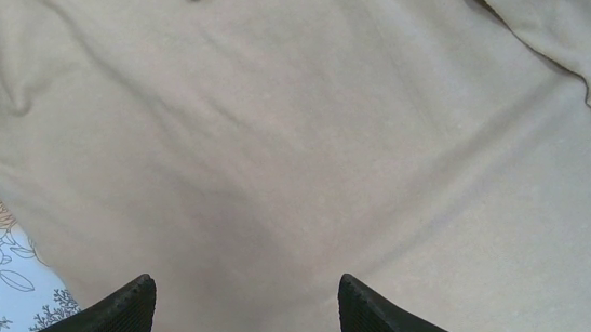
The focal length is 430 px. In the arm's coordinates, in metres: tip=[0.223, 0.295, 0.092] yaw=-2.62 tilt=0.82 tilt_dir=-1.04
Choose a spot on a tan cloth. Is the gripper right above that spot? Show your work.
Tan cloth: at (307, 124)
Going straight down, the gripper lands at: (249, 259)
Gap right in the image ≈ 0.030 m
Gap up in the image ≈ 0.070 m
Image right, in the arm's axes = (cos(yaw), sin(yaw)) = (cos(-2.62), sin(-2.62)) = (-0.867, -0.498)
Image up, in the arm's axes = (-sin(yaw), cos(yaw)) = (0.498, -0.867)
Move = gap right × image right + gap up × image up = 0.030 × (-0.867, -0.498) + 0.070 × (0.498, -0.867) = (0.009, -0.076) m
New position = tip + move = (0.223, 0.295) + (0.009, -0.076) = (0.232, 0.219) m
Distance to move = √(0.009² + (-0.076)²) = 0.077 m
Lined up (within 0.02 m)? 0.077 ≥ 0.02, so no
